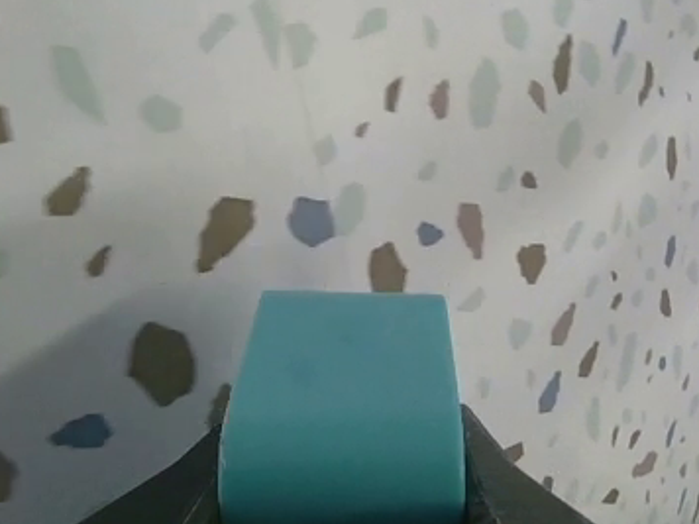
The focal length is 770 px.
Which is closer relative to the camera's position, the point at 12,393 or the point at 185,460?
the point at 185,460

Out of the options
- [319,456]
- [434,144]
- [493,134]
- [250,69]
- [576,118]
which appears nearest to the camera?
[319,456]

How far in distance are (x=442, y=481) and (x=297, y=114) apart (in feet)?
0.348

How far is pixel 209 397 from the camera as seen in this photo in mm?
168

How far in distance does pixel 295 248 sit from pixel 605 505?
236 mm

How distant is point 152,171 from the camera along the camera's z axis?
0.498ft

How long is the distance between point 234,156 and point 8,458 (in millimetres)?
73

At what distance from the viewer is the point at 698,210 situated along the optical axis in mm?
383

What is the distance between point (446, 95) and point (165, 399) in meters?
0.115

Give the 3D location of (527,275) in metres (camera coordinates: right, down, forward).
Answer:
(0.062, 0.005, 0.263)

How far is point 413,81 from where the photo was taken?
20.6 cm

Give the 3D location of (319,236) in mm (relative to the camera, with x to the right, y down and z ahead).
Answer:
(-7, -6, 187)

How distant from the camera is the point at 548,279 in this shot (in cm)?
27.5

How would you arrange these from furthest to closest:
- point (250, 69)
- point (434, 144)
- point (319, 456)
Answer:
point (434, 144), point (250, 69), point (319, 456)

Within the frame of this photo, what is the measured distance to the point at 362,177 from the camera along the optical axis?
196 mm

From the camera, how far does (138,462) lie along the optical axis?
0.157 meters

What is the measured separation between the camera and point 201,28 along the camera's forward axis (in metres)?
0.156

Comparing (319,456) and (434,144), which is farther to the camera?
(434,144)

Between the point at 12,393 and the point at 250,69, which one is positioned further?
the point at 250,69

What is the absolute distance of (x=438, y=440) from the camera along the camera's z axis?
0.095 metres

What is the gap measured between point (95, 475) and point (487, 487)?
3.42 inches

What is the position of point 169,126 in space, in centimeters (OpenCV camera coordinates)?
(-3.5, -2.6, 15.4)

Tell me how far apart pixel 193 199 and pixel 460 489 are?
0.090m
